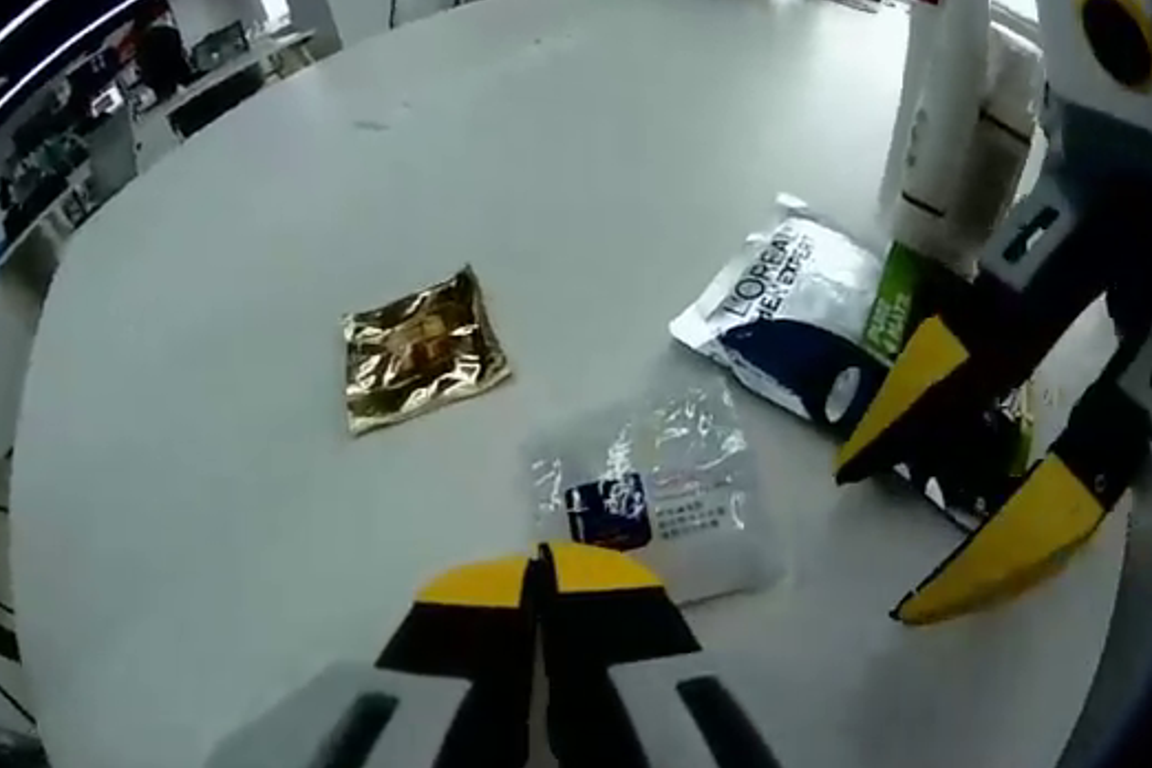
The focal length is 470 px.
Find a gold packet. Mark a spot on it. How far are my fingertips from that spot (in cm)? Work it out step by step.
Where the fingertips would meet: pixel (513, 513), depth ≈ 12.4 cm
Gold packet: pixel (422, 352), depth ≈ 18.1 cm
Ahead = object depth − fingertip depth = 18.1 − 12.4 = 5.7 cm
Right of the fingertips ≈ -3.7 cm
Down from the fingertips ≈ -4.3 cm
Total distance = √(ahead² + right² + down²) = √(5.7² + (-3.7)² + (-4.3)²) = 8.0 cm
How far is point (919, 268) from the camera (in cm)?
15.7
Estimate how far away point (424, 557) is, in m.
0.13
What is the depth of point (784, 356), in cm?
14.5
